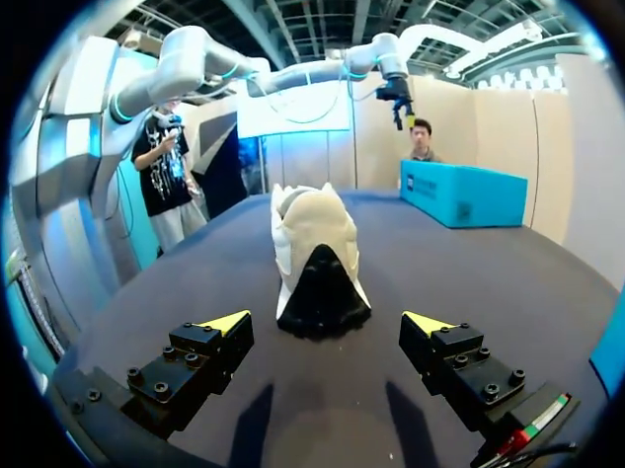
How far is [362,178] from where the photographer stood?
6.590 feet

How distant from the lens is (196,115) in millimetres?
2203

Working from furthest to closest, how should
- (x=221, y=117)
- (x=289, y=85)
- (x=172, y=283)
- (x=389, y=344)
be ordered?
1. (x=221, y=117)
2. (x=289, y=85)
3. (x=172, y=283)
4. (x=389, y=344)

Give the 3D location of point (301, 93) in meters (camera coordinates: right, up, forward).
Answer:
(-0.122, 1.292, 1.594)

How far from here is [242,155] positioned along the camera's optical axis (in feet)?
6.82

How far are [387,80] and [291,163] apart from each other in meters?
1.59

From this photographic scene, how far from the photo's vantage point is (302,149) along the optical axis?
1968mm

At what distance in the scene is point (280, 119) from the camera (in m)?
1.69

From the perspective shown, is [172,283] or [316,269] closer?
[316,269]

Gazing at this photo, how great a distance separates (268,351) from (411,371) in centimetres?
12.2

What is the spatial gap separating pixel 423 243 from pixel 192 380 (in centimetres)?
37.9

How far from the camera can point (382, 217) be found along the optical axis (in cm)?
49.6

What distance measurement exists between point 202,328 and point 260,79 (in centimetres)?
83.1

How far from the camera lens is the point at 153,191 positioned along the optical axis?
989 millimetres

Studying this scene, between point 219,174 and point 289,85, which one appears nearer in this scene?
point 289,85

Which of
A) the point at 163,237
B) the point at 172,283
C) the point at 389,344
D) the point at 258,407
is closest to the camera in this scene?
the point at 258,407

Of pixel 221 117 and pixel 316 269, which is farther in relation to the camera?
pixel 221 117

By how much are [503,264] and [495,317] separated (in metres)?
0.15

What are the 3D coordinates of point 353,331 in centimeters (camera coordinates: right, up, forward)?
(3.8, -9.1, 17.6)

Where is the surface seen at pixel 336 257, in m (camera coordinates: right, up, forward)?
(0.018, -0.017, 0.155)

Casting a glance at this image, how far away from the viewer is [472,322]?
0.15 metres

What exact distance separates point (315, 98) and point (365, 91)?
53.3 cm

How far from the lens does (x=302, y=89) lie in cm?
157.9
